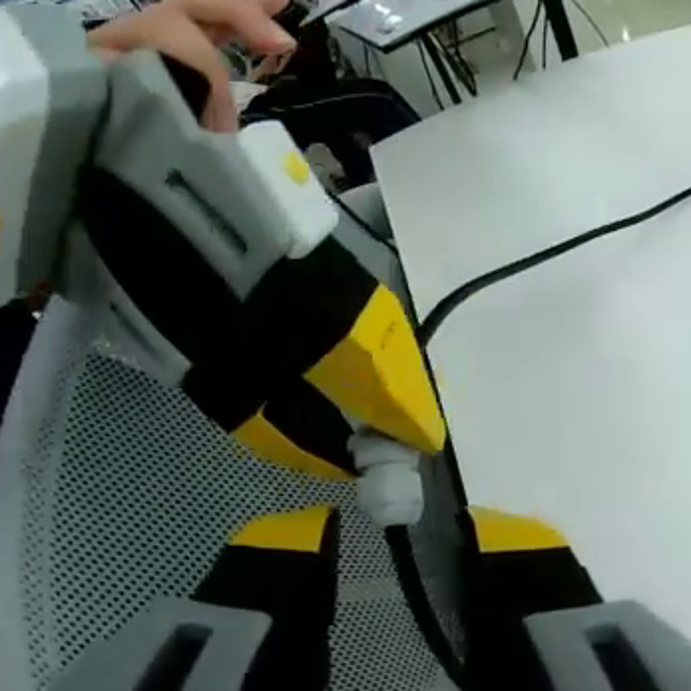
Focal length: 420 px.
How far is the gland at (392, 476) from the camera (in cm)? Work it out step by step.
Actual size: about 1.8 cm
Edges: (358, 479), (421, 474)
Size in pixels = sqrt((421 - 358)^2 + (479 - 474)^2) = 63 px
Distance from the camera = focal length * actual size / size in pixels = 420 * 1.8 / 63 = 12.0 cm
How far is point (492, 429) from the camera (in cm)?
26.0
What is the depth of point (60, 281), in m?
0.098
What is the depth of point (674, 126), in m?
0.327
